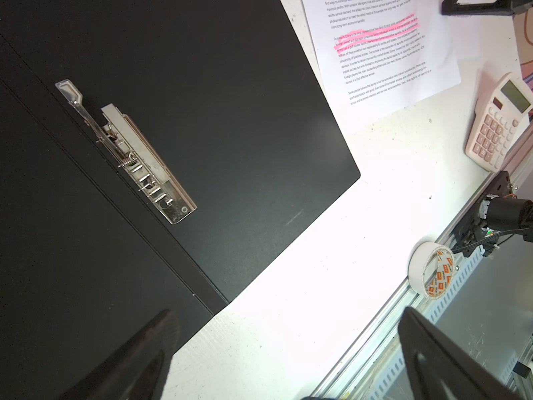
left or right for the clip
left
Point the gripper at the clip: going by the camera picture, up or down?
up
